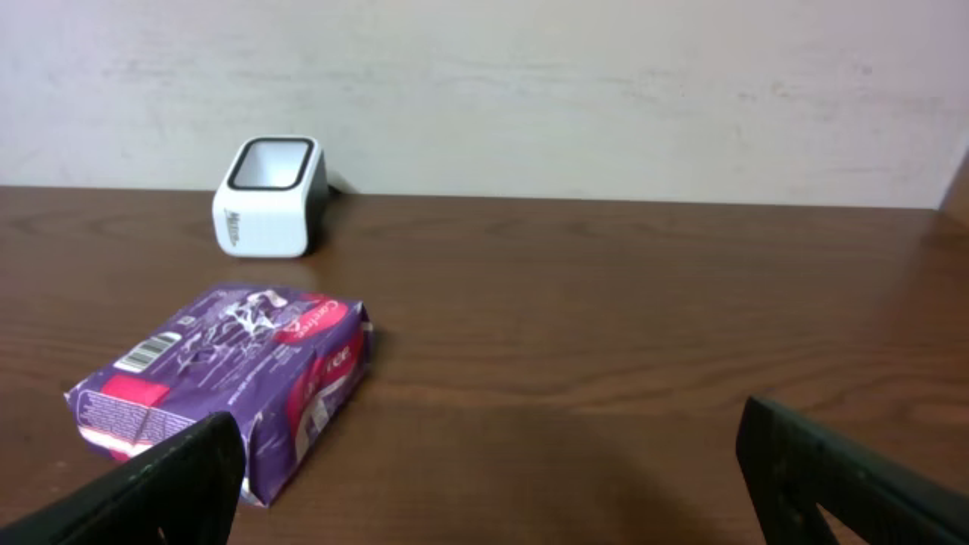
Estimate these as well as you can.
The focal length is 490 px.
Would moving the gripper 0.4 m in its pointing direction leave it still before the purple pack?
Nope.
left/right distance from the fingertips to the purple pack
Should be 0.125 m left.
